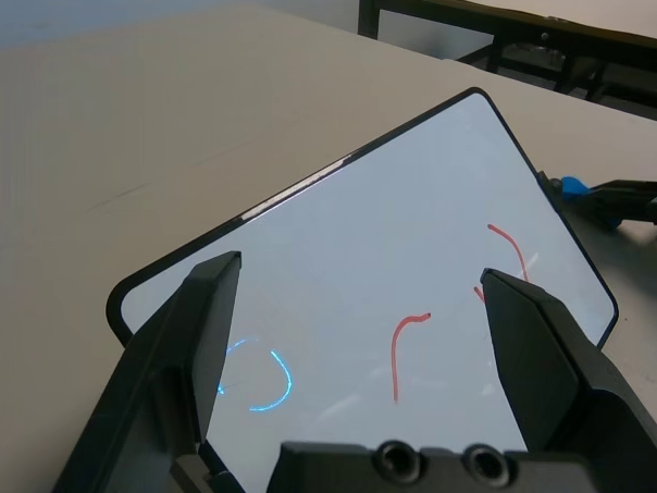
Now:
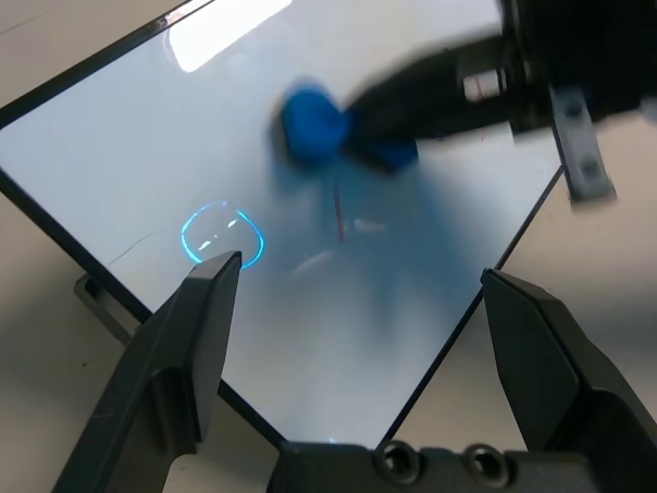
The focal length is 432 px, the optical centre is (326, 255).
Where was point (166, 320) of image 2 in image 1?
on the gripper
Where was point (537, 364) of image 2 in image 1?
on the gripper
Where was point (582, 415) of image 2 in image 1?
on the gripper
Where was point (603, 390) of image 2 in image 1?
on the gripper
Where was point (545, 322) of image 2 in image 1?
on the gripper
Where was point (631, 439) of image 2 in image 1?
on the gripper
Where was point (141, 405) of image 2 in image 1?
on the gripper
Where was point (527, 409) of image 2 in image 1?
on the gripper
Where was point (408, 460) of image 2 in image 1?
on the gripper
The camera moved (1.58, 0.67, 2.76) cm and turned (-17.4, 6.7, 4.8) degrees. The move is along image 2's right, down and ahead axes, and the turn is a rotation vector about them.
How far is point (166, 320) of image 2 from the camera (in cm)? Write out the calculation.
Same point in image 1: it moves with the camera, so can't triangulate
Depth by eye ≈ 8.7 cm
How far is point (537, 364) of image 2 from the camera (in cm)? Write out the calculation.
Same point in image 1: it moves with the camera, so can't triangulate
Depth by eye ≈ 9.3 cm
